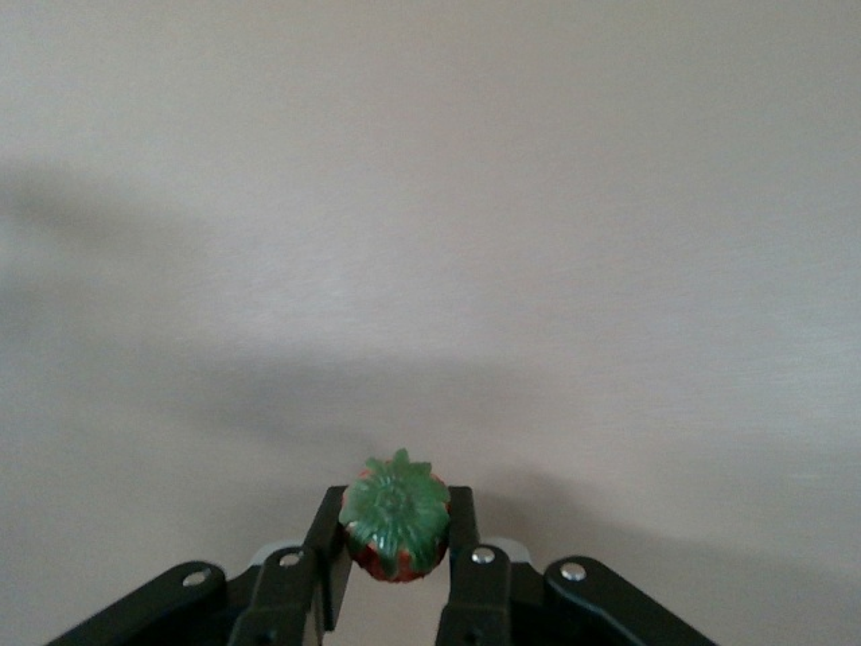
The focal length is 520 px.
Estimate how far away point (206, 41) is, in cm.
25.7
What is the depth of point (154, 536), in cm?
23.6
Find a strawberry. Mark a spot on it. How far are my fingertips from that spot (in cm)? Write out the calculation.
Where the fingertips would meet: at (399, 514), depth ≈ 16.4 cm
Strawberry: at (393, 533), depth ≈ 13.1 cm
Ahead = object depth − fingertip depth = 13.1 − 16.4 = -3.3 cm
Right of the fingertips ≈ 0.1 cm
Down from the fingertips ≈ -0.7 cm
Total distance = √(ahead² + right² + down²) = √((-3.3)² + 0.1² + (-0.7)²) = 3.4 cm
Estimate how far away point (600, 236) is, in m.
0.198
